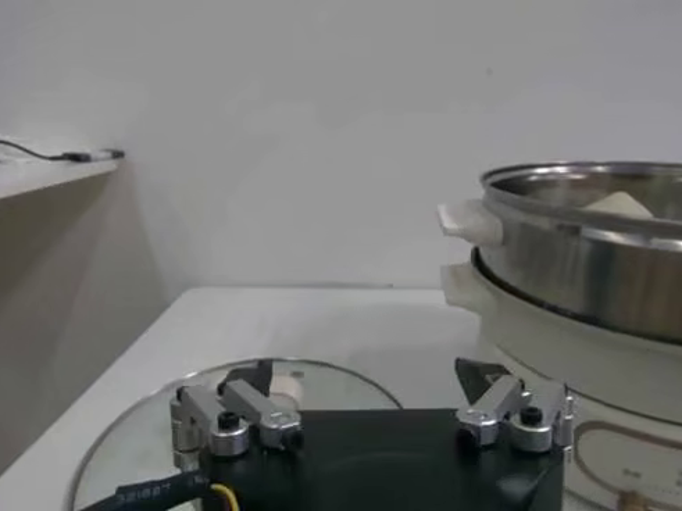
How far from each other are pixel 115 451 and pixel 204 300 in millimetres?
324

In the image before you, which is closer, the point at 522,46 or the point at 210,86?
the point at 522,46

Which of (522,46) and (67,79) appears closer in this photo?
(522,46)

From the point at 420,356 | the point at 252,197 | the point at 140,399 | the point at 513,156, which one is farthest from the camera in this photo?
the point at 252,197

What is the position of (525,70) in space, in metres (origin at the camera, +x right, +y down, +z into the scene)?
(0.252, -0.253, 0.622)

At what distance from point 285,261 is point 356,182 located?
17.1cm

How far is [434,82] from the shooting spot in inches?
25.09

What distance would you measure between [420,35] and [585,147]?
0.928 ft

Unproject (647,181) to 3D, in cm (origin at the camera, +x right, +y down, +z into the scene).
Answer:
(31.6, -7.6, 46.5)

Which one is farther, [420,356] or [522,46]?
[522,46]

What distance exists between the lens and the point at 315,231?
719mm

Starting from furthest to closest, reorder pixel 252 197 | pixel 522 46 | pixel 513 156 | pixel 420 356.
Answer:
pixel 252 197, pixel 513 156, pixel 522 46, pixel 420 356

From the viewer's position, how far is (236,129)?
0.680 metres

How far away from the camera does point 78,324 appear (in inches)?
31.44

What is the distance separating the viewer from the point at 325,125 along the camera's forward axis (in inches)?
26.31

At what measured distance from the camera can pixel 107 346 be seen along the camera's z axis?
80.8 centimetres

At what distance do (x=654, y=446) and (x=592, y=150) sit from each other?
1.571 ft

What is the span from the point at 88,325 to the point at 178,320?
27.0 centimetres

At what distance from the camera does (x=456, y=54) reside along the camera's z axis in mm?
623

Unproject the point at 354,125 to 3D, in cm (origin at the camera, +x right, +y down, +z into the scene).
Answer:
(2.0, -18.8, 66.5)

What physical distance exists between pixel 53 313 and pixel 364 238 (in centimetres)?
56.2

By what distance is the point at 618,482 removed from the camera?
30.2 cm

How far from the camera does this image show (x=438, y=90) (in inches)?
25.21
